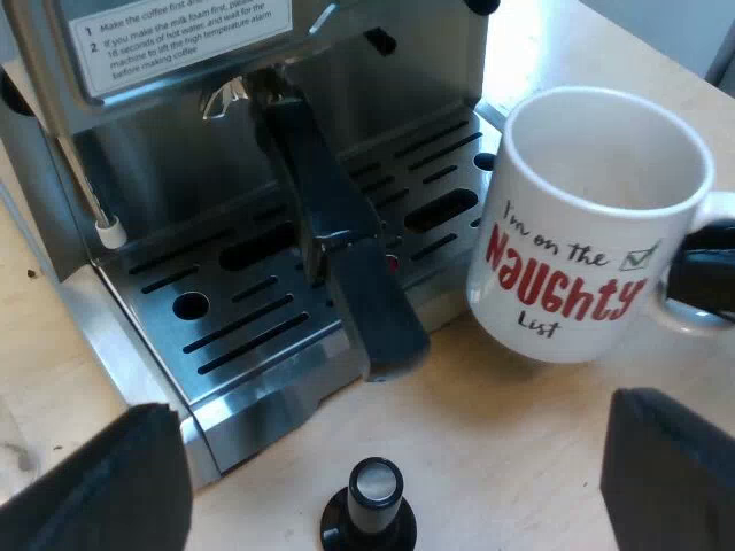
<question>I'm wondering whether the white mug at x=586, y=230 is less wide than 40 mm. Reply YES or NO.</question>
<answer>NO</answer>
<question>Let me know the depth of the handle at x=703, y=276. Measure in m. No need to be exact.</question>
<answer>roughly 0.30 m</answer>
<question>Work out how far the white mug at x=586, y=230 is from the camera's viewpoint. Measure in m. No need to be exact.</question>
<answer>roughly 0.28 m</answer>
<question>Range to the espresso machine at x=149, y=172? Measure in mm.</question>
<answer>roughly 361 mm</answer>
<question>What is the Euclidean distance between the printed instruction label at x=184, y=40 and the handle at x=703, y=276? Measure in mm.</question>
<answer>roughly 225 mm</answer>
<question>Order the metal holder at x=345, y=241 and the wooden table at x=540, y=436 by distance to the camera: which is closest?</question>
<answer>the metal holder</answer>
